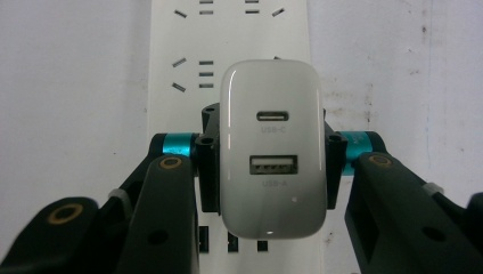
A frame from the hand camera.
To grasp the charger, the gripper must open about 3.4 cm.
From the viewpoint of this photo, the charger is 8.1 cm away.
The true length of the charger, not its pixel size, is 6.0 cm.
